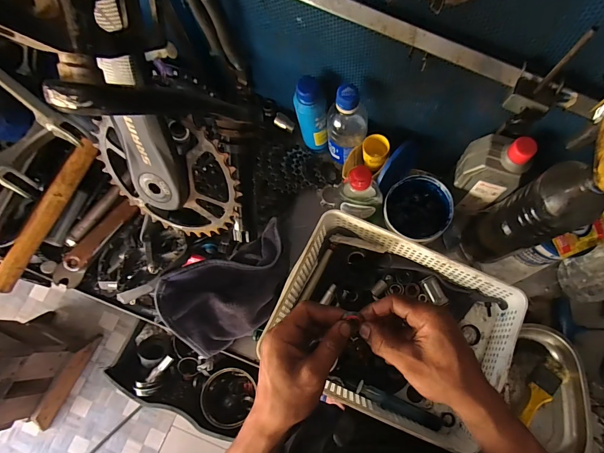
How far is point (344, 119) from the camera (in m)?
0.485
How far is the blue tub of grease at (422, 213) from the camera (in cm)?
53.0
